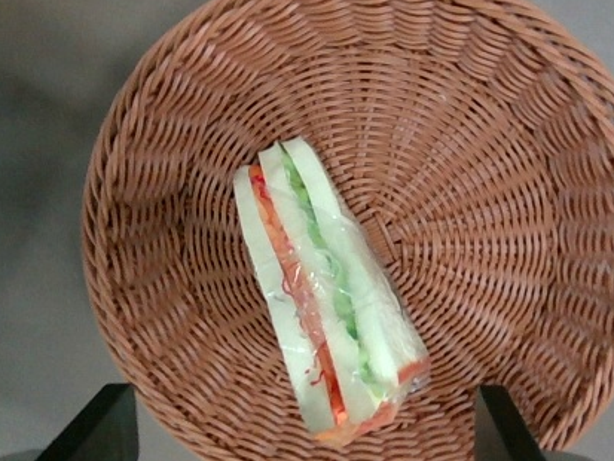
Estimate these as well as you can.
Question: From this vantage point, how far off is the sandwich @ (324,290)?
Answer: Depth: 254 mm.

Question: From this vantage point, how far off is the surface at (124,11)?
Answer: Depth: 331 mm.

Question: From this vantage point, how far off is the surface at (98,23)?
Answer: Depth: 335 mm.

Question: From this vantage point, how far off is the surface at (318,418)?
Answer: Depth: 234 mm.

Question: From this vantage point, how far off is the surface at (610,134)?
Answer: Depth: 252 mm.

